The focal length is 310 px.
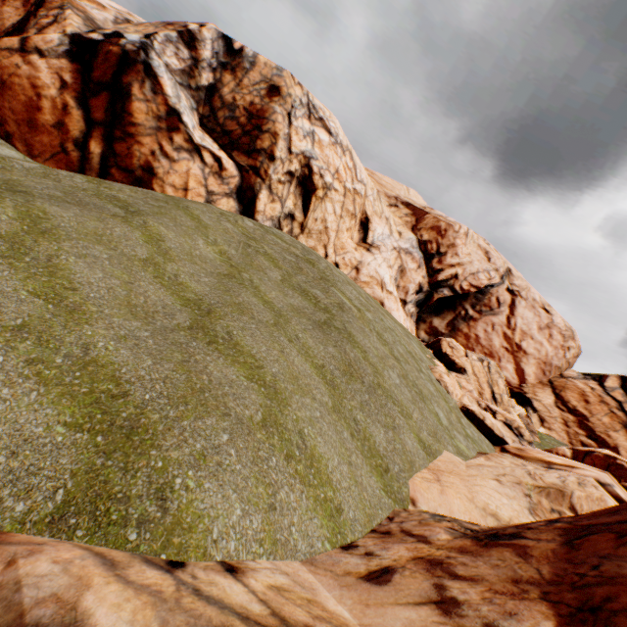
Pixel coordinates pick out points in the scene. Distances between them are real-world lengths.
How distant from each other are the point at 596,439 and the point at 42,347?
143 ft

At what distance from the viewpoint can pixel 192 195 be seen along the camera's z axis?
19.1m

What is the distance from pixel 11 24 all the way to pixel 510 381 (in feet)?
172

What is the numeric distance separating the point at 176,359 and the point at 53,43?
77.0ft

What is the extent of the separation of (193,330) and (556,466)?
17.1m

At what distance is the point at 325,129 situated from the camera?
23.9 m

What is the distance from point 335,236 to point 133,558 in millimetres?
25705

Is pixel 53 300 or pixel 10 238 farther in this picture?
pixel 10 238

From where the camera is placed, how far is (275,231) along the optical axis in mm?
21250

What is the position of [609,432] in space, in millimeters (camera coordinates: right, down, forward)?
(29822, 11978, 31547)

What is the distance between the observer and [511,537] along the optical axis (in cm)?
484

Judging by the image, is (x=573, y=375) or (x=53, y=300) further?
(x=573, y=375)

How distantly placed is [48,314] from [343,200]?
23493 mm

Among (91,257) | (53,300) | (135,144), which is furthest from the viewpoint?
(135,144)

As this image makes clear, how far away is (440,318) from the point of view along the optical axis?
126 ft

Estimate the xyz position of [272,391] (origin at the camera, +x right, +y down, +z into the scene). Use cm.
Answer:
(-89, 171, 690)

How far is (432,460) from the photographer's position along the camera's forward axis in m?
10.3

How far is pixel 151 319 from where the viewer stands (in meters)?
7.14

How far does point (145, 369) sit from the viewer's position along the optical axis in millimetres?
5562

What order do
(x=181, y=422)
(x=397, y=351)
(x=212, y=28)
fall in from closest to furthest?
(x=181, y=422) < (x=397, y=351) < (x=212, y=28)

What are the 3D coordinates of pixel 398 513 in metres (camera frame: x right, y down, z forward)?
(1.95, 4.61, 7.21)

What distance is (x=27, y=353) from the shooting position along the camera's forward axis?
15.4 ft
